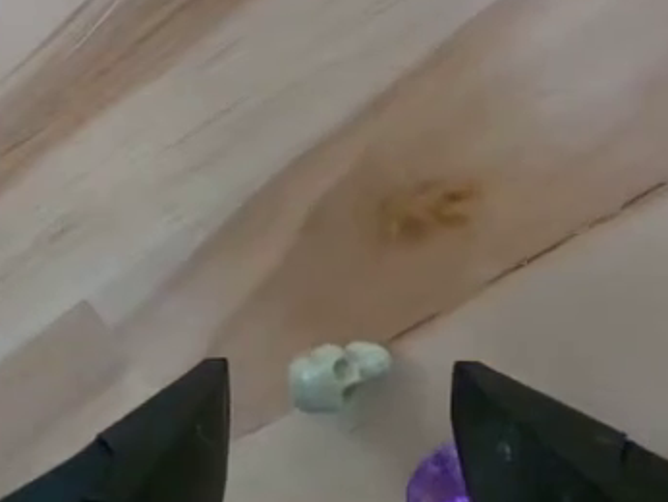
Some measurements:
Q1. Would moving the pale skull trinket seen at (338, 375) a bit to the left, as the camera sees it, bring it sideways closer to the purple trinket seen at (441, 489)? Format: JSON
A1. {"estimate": "no"}

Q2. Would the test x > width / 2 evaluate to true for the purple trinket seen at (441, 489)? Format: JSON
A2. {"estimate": "yes"}

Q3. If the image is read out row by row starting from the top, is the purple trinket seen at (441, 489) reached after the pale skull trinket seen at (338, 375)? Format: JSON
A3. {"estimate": "yes"}

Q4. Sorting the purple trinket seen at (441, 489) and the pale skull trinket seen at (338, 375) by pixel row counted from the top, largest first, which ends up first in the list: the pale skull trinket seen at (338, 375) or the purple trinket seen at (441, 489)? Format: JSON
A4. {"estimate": "the purple trinket"}

